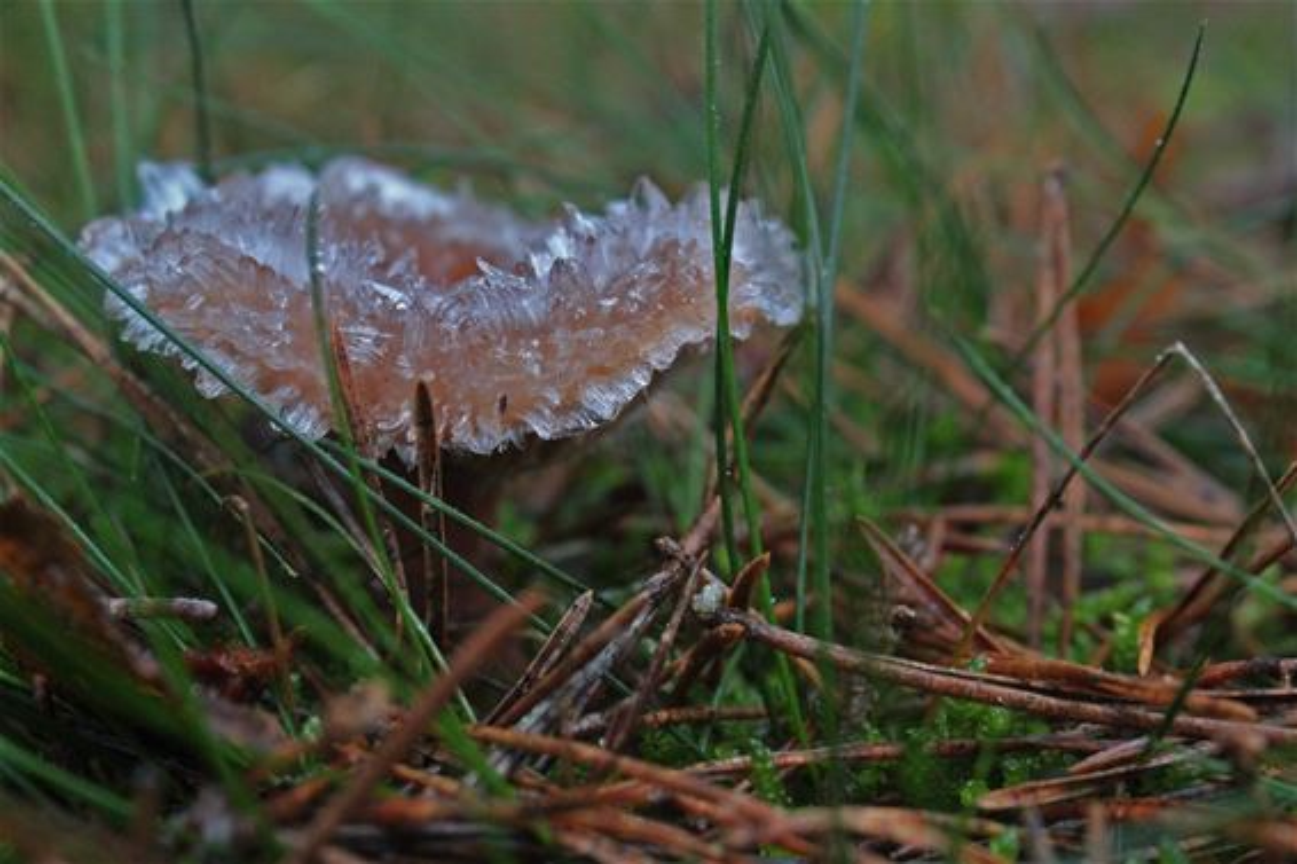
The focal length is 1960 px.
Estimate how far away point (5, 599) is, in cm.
13.6
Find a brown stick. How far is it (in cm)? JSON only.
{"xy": [415, 720], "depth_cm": 12.7}
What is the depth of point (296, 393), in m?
0.151
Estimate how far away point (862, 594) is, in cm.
16.8
